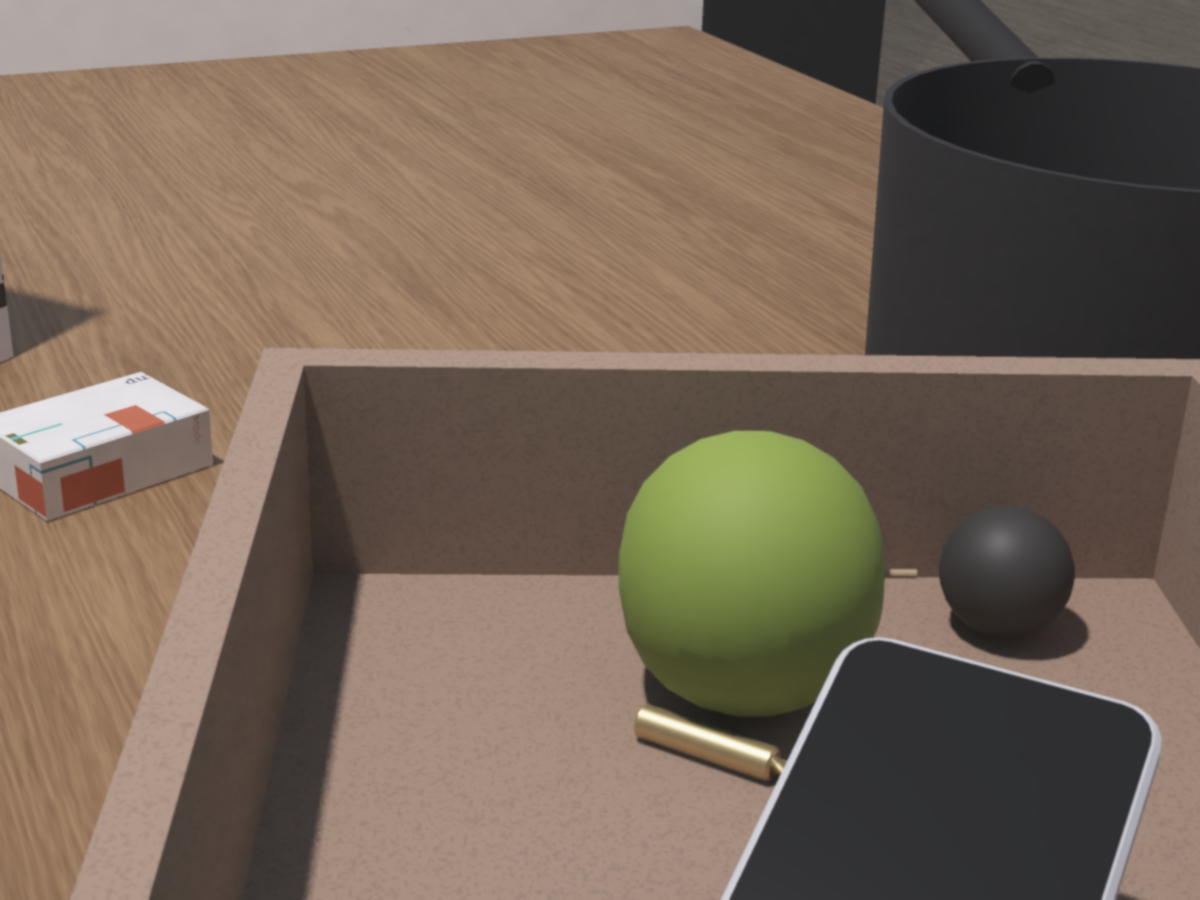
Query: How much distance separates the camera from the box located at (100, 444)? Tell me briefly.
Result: Looking through the camera, the box located at (100, 444) is about 59.1 cm away.
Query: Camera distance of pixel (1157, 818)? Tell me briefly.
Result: The estimated depth of pixel (1157, 818) from the camera is 45.3 cm.
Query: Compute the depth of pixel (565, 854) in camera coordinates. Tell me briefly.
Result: In this image, the depth of pixel (565, 854) is roughly 43.2 cm.
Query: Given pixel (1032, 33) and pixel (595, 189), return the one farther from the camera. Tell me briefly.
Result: Comparing pixel (1032, 33) with pixel (595, 189), the object at greater depth is pixel (1032, 33).
